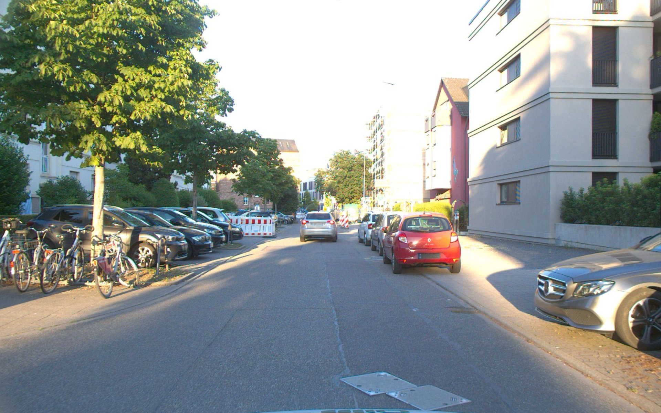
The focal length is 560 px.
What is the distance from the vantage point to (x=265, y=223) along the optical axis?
31581mm

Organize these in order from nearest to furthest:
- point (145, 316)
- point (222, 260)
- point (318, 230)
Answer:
point (145, 316) → point (222, 260) → point (318, 230)

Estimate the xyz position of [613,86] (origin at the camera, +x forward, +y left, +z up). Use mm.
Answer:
(23310, -11648, 4675)

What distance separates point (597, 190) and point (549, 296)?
14936 millimetres

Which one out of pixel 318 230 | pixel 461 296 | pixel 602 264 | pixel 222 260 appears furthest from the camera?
pixel 318 230

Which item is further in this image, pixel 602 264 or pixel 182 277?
pixel 182 277

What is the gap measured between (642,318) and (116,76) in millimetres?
10591

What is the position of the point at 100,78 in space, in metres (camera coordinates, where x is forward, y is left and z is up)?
(12.38, 5.26, 2.65)

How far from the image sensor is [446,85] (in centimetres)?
5305

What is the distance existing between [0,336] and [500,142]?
2661cm

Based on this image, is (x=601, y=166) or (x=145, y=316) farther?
(x=601, y=166)

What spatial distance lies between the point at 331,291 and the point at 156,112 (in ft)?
16.3

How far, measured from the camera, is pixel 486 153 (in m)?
31.6

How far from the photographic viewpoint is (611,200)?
19.0 meters

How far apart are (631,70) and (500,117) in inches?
276

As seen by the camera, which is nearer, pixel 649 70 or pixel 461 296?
pixel 461 296

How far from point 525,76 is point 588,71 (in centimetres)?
325

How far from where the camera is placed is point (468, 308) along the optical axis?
30.6ft

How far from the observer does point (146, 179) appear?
144 feet

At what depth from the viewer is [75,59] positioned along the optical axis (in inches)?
424

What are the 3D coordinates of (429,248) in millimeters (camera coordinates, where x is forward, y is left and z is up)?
(13599, -2295, -1065)

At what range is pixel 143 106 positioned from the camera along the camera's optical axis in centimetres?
1151

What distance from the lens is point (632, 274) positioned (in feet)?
20.8
